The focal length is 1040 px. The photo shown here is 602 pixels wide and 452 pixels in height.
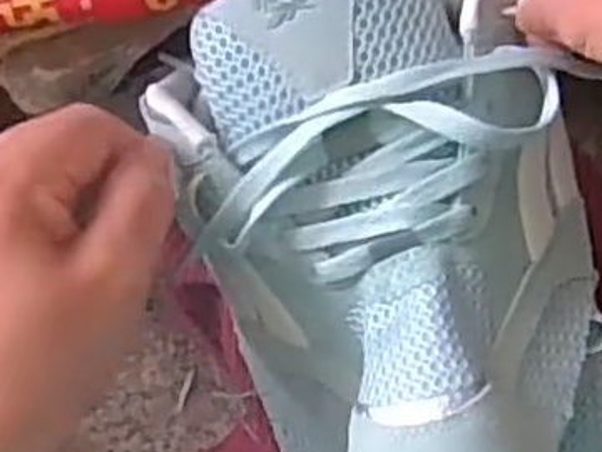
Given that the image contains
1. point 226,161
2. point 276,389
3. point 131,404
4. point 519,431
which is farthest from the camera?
point 131,404

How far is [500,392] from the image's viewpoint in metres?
0.32

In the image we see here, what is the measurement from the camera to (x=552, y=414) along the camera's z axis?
325 millimetres

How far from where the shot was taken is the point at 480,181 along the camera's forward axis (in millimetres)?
329

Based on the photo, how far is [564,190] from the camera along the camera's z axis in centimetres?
35.9

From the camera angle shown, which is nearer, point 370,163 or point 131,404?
point 370,163

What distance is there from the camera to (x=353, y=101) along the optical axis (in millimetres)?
323

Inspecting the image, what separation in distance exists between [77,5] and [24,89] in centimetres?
4.0

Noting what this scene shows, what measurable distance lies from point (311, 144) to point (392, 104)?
0.093 ft

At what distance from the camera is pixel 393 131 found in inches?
12.98

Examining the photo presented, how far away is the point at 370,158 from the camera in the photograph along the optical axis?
332 mm

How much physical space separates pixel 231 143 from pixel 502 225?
0.303 feet

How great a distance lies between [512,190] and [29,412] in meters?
0.17

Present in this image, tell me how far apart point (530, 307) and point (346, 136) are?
3.22 inches

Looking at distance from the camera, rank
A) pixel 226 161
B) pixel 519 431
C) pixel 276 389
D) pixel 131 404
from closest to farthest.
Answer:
pixel 519 431 < pixel 226 161 < pixel 276 389 < pixel 131 404

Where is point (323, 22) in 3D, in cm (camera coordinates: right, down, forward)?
(0.7, -6.3, 33.3)

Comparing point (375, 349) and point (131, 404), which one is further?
point (131, 404)

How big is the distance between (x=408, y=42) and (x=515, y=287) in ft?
0.28

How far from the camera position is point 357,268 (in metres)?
0.33

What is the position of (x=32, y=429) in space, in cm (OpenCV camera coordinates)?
(-7.8, 5.9, 29.5)

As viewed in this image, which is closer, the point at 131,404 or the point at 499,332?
the point at 499,332

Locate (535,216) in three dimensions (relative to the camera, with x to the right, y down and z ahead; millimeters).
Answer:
(78, -3, 349)

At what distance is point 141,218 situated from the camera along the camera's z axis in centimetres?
31.7
